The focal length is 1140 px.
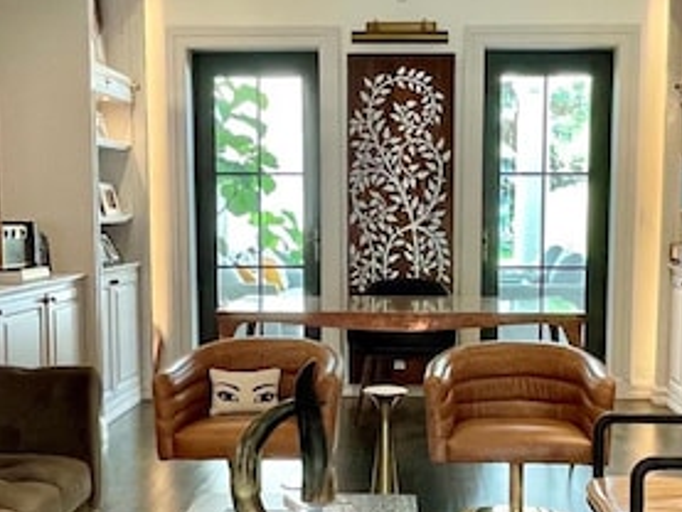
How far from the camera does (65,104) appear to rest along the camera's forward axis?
6.11 m

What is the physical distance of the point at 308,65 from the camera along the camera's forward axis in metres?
7.67

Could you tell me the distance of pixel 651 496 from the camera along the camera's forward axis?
120 inches

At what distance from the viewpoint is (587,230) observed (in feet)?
25.0

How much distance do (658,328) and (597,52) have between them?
185 centimetres

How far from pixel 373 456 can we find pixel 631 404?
2288mm

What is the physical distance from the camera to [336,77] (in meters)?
7.55

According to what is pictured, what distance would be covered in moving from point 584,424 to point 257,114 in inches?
162

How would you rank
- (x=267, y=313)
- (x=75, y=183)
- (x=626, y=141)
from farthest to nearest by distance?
(x=626, y=141) → (x=75, y=183) → (x=267, y=313)

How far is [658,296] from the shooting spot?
24.2 feet

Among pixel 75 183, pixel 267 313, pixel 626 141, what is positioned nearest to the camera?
pixel 267 313

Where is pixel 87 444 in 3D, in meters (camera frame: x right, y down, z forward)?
(-0.81, 0.61, 3.65)

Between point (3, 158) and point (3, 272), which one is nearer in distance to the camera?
point (3, 272)

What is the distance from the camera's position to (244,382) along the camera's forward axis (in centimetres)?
448

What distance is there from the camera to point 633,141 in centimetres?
737

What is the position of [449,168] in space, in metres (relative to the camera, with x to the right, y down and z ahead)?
(0.72, -0.57, 7.54)

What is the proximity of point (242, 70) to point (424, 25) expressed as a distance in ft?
4.08

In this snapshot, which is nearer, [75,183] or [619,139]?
[75,183]

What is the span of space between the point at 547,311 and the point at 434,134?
2680 mm

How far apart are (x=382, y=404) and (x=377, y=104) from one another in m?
3.52

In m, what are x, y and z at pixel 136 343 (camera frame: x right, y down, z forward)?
(-1.28, 0.55, 7.16)

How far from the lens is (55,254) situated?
6.12m

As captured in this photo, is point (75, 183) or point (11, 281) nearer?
point (11, 281)
